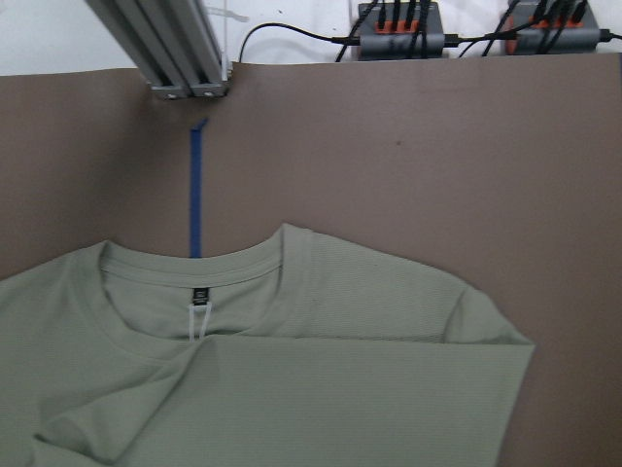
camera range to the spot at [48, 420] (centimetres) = 38
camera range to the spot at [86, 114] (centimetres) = 42
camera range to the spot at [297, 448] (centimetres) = 38
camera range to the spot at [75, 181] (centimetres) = 41
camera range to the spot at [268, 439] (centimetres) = 38
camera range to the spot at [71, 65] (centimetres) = 52
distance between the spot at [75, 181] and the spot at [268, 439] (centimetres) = 29
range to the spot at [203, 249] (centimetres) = 40
